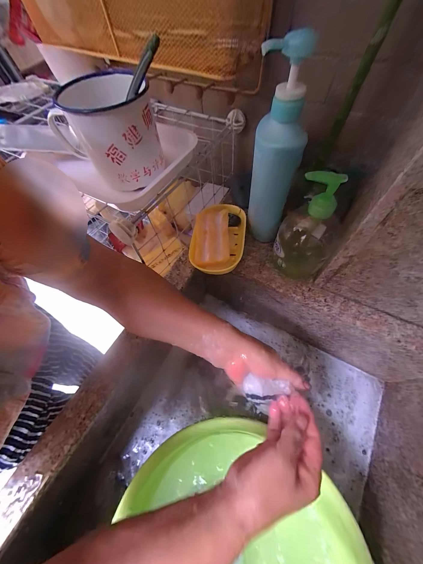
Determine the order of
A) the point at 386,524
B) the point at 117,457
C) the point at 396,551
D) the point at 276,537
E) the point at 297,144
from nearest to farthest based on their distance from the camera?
the point at 297,144 < the point at 396,551 < the point at 386,524 < the point at 276,537 < the point at 117,457

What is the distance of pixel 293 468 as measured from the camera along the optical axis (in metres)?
0.211

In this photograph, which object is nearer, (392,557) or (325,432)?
(392,557)

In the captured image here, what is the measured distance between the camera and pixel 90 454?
1.389 ft

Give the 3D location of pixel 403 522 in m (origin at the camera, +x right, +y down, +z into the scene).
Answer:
(0.276, 0.345, 0.295)

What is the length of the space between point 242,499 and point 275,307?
0.313 m

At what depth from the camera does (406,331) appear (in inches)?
12.10

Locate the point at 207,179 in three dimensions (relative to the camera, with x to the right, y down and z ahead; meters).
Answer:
(-0.009, -0.256, 0.513)

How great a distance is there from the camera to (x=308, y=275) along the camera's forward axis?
1.150ft

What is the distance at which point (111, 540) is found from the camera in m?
0.194

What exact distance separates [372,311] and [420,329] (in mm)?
66

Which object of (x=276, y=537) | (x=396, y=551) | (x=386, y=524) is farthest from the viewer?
(x=276, y=537)

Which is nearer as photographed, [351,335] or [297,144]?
[297,144]

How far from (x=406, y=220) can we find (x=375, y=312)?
175 millimetres

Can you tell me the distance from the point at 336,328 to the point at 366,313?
0.248 ft

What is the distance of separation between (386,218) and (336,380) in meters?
0.410

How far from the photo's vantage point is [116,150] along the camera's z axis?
244 mm

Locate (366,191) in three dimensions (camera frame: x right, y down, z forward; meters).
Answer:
(0.239, -0.140, 0.316)

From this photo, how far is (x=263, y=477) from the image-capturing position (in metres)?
0.208

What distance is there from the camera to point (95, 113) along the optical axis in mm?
209

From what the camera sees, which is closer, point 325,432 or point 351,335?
point 351,335

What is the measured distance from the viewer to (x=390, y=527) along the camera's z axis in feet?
1.009

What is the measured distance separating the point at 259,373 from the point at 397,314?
229 millimetres
